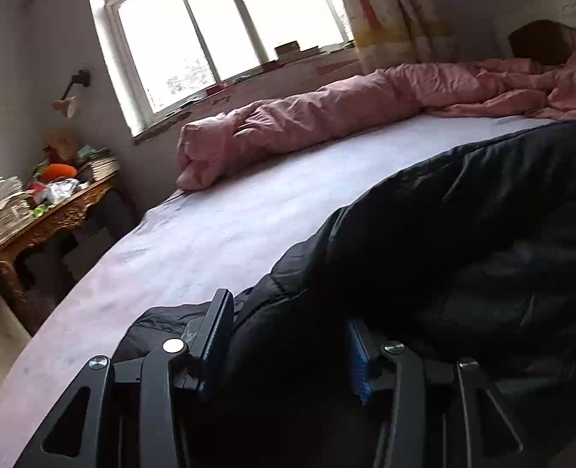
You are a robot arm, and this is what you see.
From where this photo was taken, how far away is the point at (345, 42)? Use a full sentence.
Seen from the camera, the point at (345, 42) lies at a depth of 41.9 inches.
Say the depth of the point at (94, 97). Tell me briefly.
The point at (94, 97) sits 41.1 inches from the camera.
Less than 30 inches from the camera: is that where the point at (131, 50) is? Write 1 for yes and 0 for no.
0
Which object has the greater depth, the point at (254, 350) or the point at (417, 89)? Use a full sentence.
Seen from the camera, of the point at (254, 350) and the point at (417, 89) the further one is the point at (417, 89).
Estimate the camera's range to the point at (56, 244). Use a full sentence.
The range from the camera to the point at (56, 244) is 39.7 inches.
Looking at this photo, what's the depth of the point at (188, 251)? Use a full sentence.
The camera sees the point at (188, 251) at a depth of 17.7 inches.
